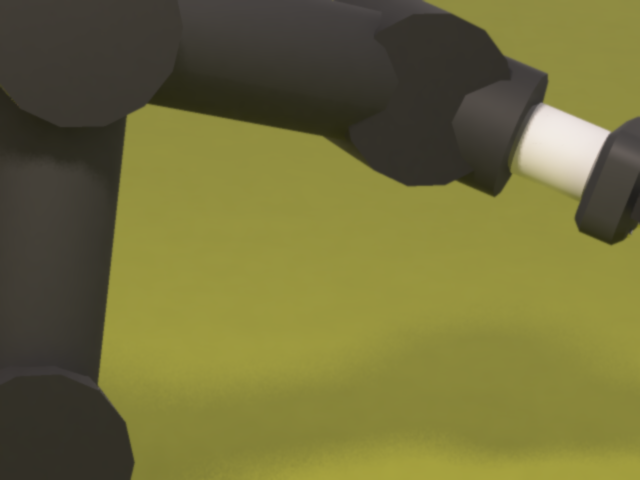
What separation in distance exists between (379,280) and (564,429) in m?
0.406

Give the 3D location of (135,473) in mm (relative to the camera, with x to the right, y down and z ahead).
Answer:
(-108, 137, 1622)

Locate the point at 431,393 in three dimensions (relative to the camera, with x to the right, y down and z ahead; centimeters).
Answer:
(7.3, 10.1, 181.7)

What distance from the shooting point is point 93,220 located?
1.291m

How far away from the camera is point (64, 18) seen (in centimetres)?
124.6

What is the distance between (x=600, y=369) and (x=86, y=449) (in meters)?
0.670

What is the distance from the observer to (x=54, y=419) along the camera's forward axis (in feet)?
4.218

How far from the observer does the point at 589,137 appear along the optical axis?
56.36 inches

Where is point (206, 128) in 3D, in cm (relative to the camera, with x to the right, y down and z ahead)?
(-11.2, -11.0, 273.8)

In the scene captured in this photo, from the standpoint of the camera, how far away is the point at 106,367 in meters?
1.849

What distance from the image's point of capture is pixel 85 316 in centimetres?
130.1

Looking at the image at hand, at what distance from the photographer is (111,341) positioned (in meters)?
1.916

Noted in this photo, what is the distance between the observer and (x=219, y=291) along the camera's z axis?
207.2 centimetres

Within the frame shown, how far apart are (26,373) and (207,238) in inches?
38.20

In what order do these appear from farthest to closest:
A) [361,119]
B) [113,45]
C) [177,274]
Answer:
[177,274] → [361,119] → [113,45]

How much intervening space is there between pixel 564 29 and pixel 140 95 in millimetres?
2304

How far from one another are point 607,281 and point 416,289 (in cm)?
15.9

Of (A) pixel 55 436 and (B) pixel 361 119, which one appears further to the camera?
(B) pixel 361 119

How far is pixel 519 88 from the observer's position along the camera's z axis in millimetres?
1426

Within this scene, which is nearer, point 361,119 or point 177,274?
point 361,119

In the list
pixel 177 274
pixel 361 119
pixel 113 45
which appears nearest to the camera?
pixel 113 45

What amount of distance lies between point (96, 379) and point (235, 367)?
54.2cm

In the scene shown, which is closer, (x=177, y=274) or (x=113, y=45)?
(x=113, y=45)
